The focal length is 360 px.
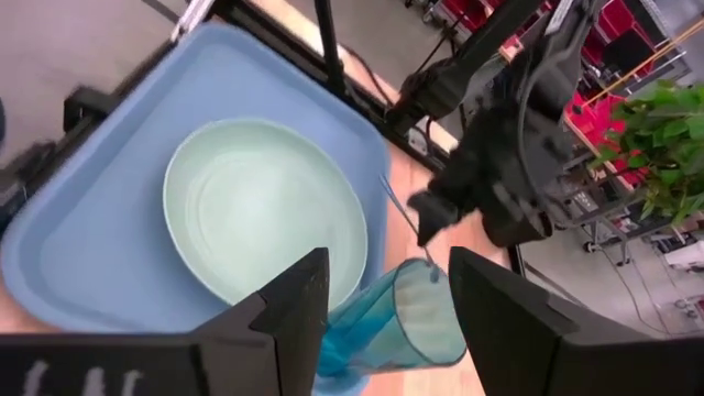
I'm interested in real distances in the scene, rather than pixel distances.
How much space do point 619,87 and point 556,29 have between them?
413.6 cm

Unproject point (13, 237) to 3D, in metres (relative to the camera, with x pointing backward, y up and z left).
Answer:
(-0.250, -0.027, 0.240)

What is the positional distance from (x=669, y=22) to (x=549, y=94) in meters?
4.907

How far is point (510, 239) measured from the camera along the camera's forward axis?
2.348ft

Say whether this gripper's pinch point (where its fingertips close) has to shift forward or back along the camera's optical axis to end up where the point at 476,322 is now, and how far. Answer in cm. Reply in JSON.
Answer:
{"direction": "back", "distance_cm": 2.3}

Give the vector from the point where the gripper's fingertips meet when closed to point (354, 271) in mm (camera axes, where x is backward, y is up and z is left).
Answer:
(-334, -71, 8)

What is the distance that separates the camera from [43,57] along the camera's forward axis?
1.181m

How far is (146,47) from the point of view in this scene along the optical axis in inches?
57.28

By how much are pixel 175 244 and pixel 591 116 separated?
2957mm

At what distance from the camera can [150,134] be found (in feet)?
1.231

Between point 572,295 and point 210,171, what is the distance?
3.275 metres

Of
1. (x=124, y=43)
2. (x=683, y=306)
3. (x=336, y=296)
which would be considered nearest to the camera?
(x=336, y=296)

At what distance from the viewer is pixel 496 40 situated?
52.4cm

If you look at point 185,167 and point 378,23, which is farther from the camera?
point 378,23

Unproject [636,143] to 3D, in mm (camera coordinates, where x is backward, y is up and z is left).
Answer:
(-529, 84, -426)

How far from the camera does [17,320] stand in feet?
0.812

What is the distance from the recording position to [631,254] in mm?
4047

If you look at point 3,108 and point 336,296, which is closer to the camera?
point 336,296

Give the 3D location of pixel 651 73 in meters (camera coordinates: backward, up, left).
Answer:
(-4.030, 1.446, -3.417)

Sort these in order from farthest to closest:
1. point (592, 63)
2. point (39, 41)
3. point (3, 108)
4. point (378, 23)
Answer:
1. point (592, 63)
2. point (378, 23)
3. point (39, 41)
4. point (3, 108)

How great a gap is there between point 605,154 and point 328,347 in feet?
1.823

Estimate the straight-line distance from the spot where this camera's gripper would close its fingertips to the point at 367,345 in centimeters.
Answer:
22.3

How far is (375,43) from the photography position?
294.2 cm

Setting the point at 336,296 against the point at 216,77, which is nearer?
the point at 336,296

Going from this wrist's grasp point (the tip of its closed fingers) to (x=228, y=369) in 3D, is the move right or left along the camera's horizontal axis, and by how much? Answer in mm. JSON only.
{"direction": "left", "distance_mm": 25}

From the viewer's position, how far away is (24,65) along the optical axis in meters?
1.133

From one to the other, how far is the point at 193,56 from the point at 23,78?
42.40 inches
